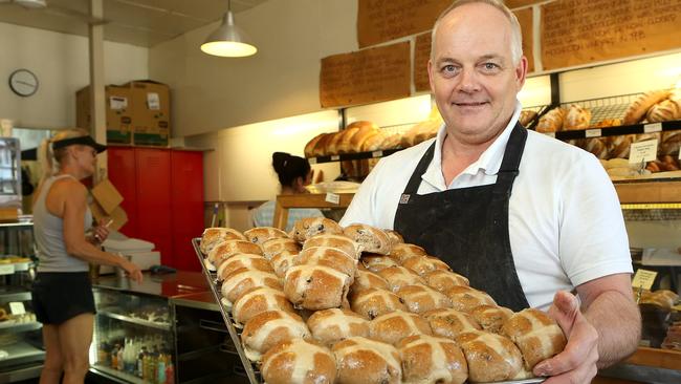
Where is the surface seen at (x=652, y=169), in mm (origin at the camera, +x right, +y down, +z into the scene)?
(1530, -111, 2732)

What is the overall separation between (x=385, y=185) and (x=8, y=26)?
223 inches

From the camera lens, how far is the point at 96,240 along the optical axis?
374 cm

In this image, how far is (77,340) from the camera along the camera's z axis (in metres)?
3.22

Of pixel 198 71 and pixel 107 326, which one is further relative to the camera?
pixel 198 71

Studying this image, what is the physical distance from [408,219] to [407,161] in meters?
0.25

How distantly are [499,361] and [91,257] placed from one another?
2.88 m

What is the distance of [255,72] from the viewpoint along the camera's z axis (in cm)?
540

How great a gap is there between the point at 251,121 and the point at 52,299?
2.71 meters

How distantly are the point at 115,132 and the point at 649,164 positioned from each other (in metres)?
4.93

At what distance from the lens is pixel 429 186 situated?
149 cm

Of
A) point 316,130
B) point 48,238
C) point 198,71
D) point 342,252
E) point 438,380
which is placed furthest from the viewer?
point 198,71

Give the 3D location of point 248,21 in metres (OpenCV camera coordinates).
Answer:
(-0.90, -1.68, 5.48)

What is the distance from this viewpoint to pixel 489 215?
51.2 inches

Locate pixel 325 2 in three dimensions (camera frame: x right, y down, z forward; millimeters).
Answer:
(-129, -1608, 4734)

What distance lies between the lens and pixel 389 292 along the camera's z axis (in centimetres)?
108

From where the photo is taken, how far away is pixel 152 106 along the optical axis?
6.20 m

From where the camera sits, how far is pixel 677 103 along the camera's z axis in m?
2.61

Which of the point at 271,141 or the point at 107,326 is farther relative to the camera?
the point at 271,141

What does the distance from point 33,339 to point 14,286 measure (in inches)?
20.6

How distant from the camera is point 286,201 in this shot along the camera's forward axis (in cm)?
304

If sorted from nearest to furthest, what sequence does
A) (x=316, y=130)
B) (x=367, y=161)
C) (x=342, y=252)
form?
(x=342, y=252) < (x=367, y=161) < (x=316, y=130)

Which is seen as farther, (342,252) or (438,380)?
(342,252)
